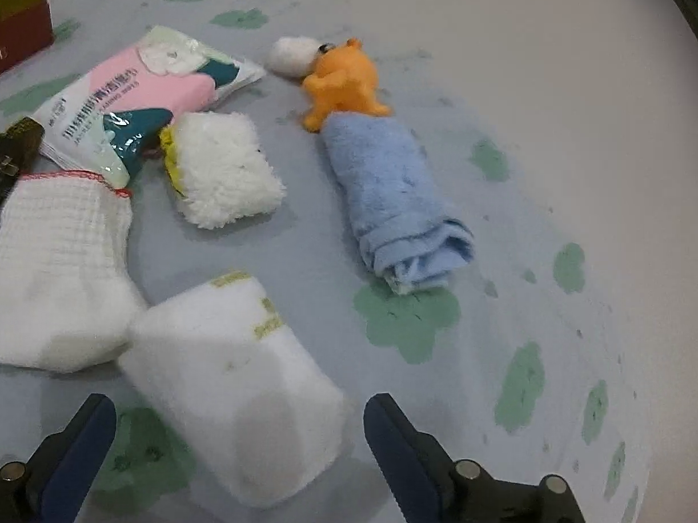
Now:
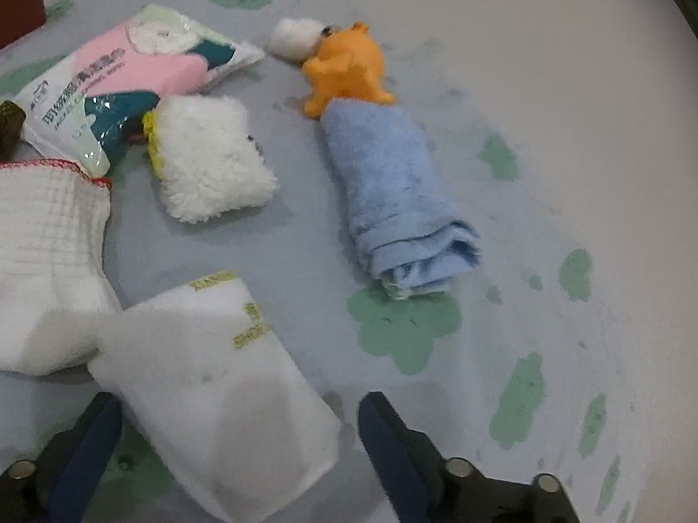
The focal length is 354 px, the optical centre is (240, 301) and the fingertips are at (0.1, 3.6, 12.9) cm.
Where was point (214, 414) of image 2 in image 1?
[234, 403]
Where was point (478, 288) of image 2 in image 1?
[474, 283]
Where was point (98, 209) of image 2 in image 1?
[122, 217]
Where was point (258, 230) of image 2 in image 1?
[268, 234]
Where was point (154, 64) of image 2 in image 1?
[166, 84]
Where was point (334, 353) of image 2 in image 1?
[343, 345]
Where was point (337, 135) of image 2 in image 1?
[336, 146]
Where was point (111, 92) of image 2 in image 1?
[128, 109]
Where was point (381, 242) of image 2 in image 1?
[383, 242]
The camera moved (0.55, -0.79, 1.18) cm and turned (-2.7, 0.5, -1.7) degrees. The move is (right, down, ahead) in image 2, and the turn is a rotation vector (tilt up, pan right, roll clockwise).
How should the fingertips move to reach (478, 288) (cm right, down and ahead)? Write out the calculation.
Same point in image 1: (474, 283)
Lens distortion: large, but it mostly cancels out here
Corrected for the turn = (474, 283) rotated by (2.7, -0.5, 1.7) degrees = (471, 273)
Parallax in y = 273 - 288 = -15 px
Pixels from centre = 273 - 301 = -28 px
Depth = (focal length × move down - pixels from centre × move ahead) / parallax = (354 × (-0.79) - (-28) × 1.18) / (-15) = (-279.66 - (-33.04)) / (-15) = -246.62 / (-15) = 16.4 cm
Right of the camera ≈ 13.2 cm
Down from the camera ≈ -0.7 cm
Offset = (right, down, depth) - fingertips = (13.2, -0.7, 16.4) - (0.1, 3.6, 12.9) = (13.1, -4.3, 3.5) cm
Would the fingertips close on that exact spot? no
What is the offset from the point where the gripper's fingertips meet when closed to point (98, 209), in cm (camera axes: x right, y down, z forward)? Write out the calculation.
Same point in image 1: (122, 217)
Lens distortion: too large to triangulate
Depth ≈ 13.8 cm
Right of the camera ≈ -6.0 cm
Down from the camera ≈ -3.9 cm
Offset = (right, down, depth) - fingertips = (-6.0, -3.9, 13.8) - (0.1, 3.6, 12.9) = (-6.1, -7.5, 0.9) cm
Would the fingertips close on that exact spot? no
